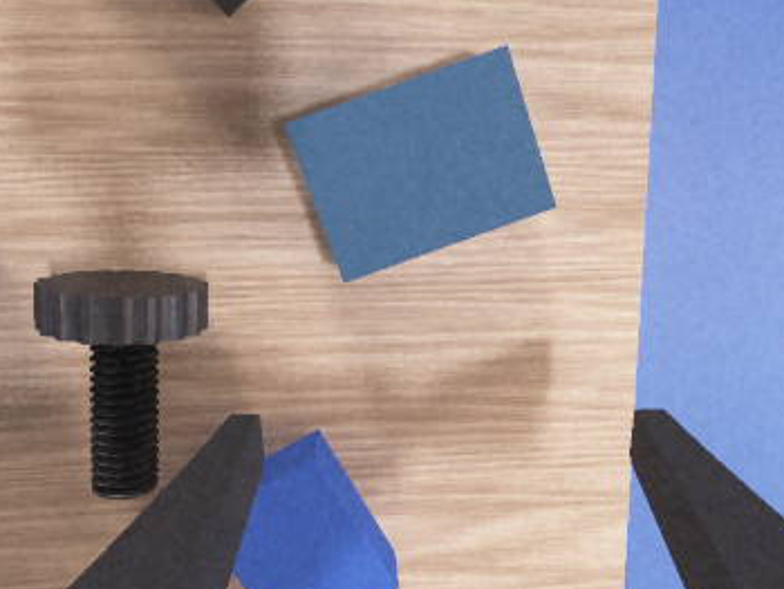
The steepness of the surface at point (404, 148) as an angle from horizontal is 0 degrees.
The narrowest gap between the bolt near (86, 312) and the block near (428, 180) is 3.1 cm.
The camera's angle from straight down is 11 degrees.
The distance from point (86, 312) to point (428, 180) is 8.0 cm.
